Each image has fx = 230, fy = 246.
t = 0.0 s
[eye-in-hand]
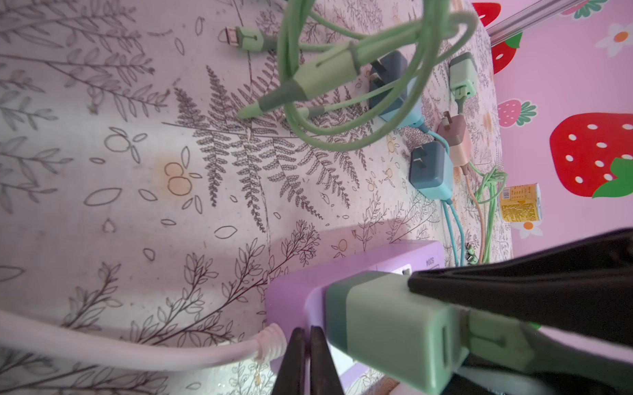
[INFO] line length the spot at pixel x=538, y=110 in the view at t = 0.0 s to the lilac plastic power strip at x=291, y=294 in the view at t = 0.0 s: 0.798 m
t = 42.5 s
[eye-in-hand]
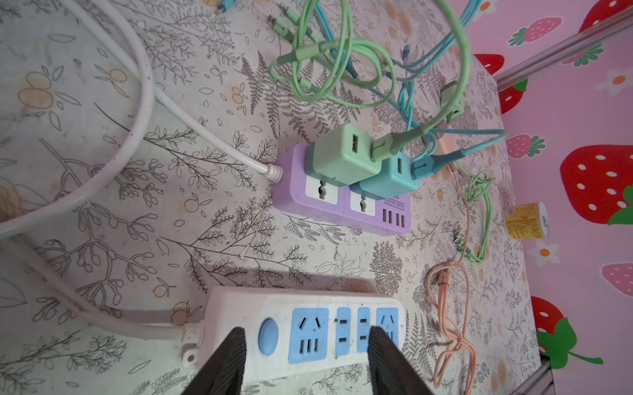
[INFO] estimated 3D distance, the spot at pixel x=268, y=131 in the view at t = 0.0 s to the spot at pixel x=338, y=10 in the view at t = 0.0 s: 0.123 m
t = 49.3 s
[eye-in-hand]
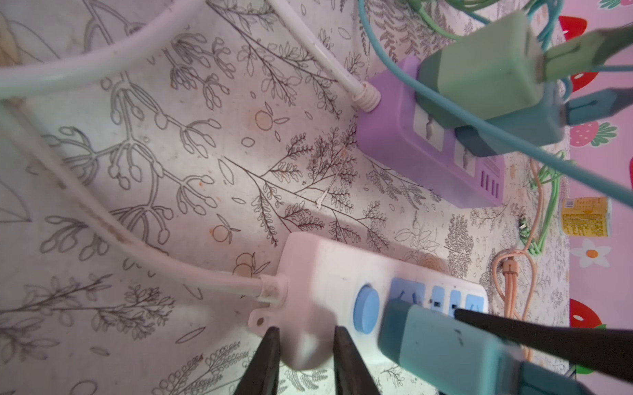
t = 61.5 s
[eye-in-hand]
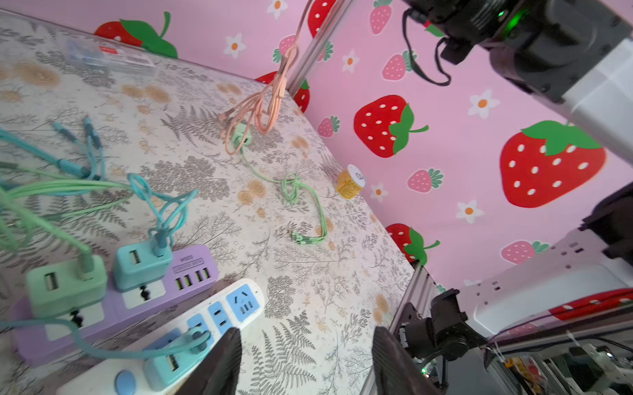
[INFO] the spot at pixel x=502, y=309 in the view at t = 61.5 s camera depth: 0.352 m
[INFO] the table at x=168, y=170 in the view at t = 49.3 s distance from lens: 0.089 m
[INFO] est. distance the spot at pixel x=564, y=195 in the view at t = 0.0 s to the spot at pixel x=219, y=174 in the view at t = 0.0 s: 0.790 m
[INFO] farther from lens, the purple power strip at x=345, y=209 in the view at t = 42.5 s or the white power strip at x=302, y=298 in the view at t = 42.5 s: The purple power strip
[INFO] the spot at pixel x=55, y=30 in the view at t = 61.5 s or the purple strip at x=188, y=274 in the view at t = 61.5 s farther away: The spot at pixel x=55, y=30 in the view at t = 61.5 s
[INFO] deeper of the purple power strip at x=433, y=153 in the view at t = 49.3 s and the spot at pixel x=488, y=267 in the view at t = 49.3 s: The spot at pixel x=488, y=267 in the view at t = 49.3 s
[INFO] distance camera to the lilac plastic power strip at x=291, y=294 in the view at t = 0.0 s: 0.102 m
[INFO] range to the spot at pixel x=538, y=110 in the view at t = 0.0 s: 0.608 m
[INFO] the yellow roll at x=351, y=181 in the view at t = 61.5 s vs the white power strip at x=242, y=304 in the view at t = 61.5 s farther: The yellow roll
